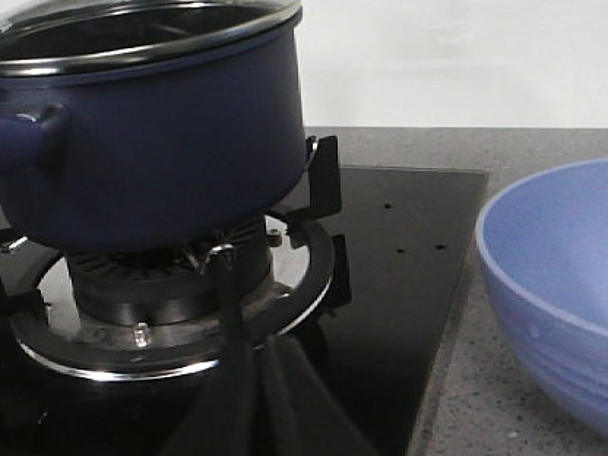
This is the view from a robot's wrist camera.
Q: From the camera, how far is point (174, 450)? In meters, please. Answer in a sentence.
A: It's about 0.081 meters away.
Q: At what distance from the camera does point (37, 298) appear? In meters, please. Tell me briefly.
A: 0.370 meters from the camera.
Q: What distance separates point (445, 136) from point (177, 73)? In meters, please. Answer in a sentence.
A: I get 0.345 meters.
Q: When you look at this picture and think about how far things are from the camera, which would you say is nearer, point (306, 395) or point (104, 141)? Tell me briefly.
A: Point (306, 395), I think.
